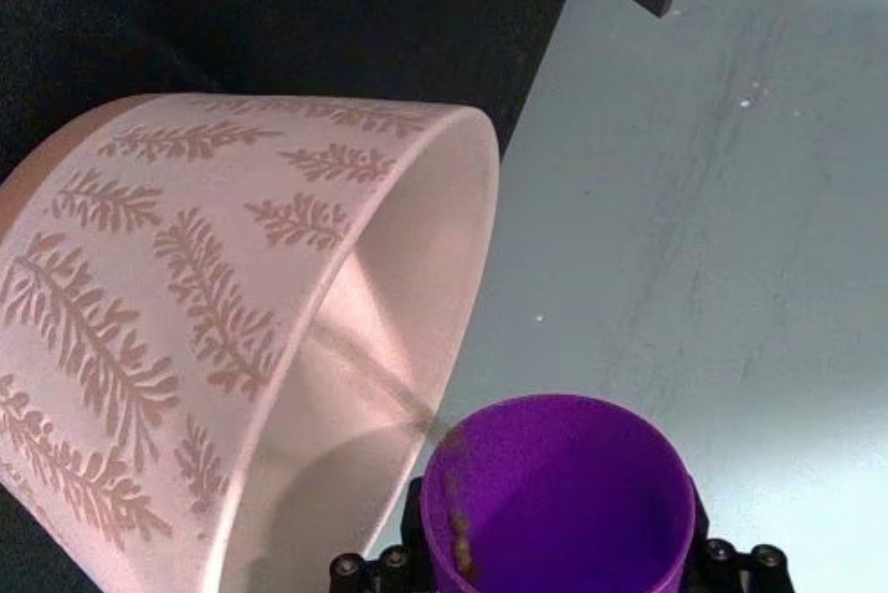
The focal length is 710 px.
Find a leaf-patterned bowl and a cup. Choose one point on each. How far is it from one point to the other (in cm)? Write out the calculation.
Leaf-patterned bowl: at (141, 274), depth ≈ 11.5 cm
Cup: at (559, 520), depth ≈ 16.5 cm
Offset in the image plane ≈ 9.4 cm
Depth offset = 16.5 − 11.5 = 5.0 cm
Distance = √(offset in the image plane² + depth offset²) = √(9.4² + 5.0²) = 10.6 cm
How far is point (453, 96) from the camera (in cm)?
38.5
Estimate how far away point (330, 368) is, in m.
0.221
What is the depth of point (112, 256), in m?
0.118
